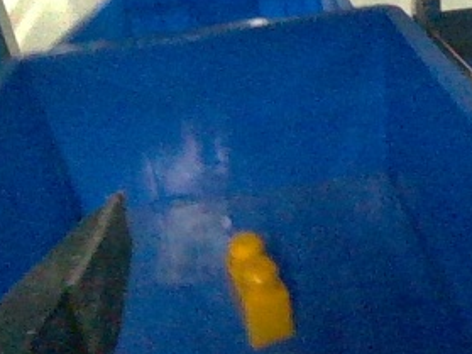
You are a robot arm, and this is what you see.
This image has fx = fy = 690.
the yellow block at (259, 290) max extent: 0.080 metres
